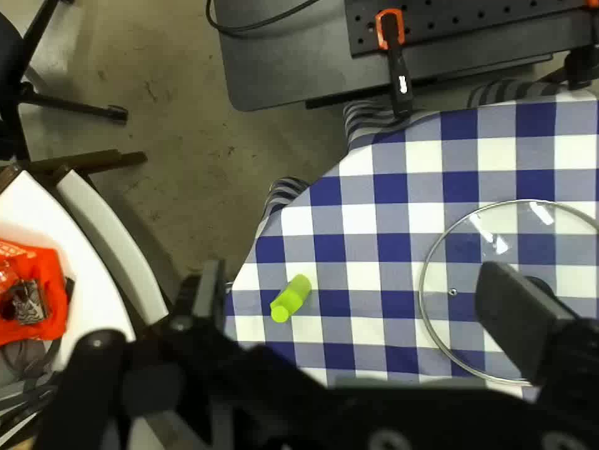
**Question:** I need to know which is nearer the camera, pixel [183, 137] or pixel [357, 34]. Tell me briefly.
**Answer:** That would be pixel [357, 34].

**Question:** How far is pixel [365, 145] to pixel [181, 109]? Tell me briefly.
**Answer:** About 1.007m apart.

**Question:** Which one is farther, camera-wise: pixel [460, 37] or pixel [181, 109]? Tell me briefly.
**Answer:** I'd go with pixel [181, 109].

**Question:** Estimate the distance between the camera and pixel [383, 57]. Tell me briefly.
**Answer:** I'd say 0.607m.

